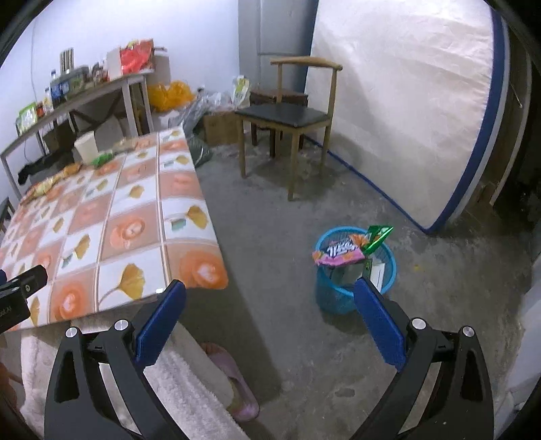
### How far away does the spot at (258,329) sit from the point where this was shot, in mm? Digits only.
596

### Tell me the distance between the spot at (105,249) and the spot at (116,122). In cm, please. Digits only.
153.1

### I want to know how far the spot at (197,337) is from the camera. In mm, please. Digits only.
566

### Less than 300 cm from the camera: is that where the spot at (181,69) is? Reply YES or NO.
YES

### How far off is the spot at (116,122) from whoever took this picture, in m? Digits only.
1.125

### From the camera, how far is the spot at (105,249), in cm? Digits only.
21.4

